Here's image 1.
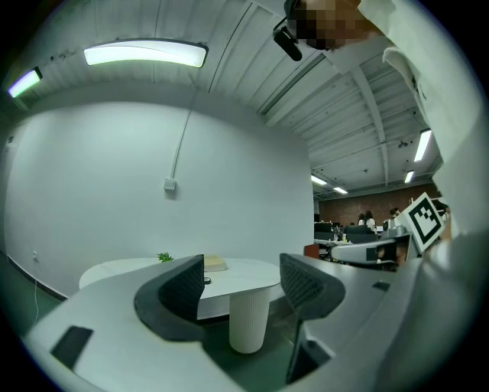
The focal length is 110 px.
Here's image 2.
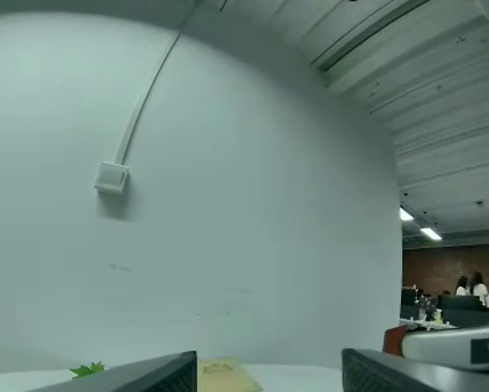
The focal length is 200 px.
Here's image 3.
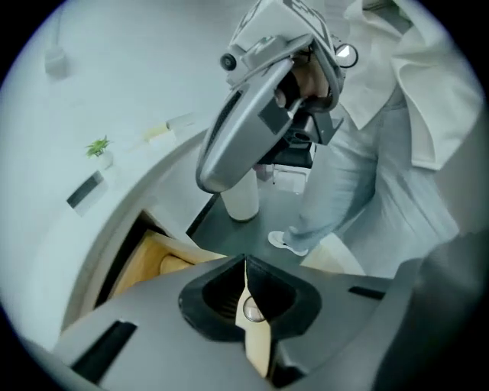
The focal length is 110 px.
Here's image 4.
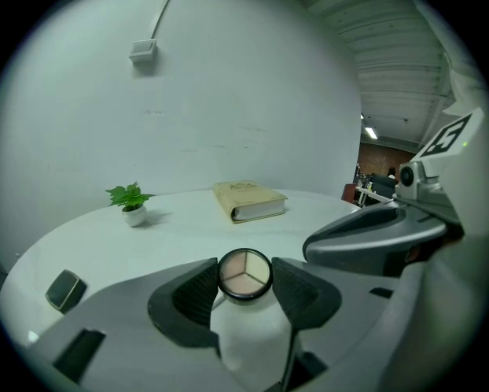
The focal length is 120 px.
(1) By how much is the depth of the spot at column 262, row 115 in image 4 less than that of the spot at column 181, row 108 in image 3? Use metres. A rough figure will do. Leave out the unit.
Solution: 0.12
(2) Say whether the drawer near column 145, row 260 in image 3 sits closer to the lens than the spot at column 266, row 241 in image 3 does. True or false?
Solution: true
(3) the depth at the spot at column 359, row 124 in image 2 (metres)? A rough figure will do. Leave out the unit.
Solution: 1.51
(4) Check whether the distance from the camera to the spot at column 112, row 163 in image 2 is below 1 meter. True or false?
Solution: true
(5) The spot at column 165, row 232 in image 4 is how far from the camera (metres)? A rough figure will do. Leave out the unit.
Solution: 0.23
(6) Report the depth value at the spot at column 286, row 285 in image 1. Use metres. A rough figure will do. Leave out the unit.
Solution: 0.08
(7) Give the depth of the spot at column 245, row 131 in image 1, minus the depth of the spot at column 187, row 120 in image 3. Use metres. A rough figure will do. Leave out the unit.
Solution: 0.91
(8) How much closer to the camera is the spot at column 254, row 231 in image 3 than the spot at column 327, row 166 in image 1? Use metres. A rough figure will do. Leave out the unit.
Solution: 1.95
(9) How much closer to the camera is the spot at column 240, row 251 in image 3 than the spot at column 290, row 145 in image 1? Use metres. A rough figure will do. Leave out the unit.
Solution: 0.91
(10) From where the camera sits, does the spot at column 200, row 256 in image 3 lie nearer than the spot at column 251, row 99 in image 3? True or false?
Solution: false
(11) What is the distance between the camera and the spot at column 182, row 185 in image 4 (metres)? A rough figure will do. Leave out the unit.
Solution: 0.46
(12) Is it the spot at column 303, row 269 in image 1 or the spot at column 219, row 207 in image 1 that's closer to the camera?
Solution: spot at column 303, row 269 in image 1
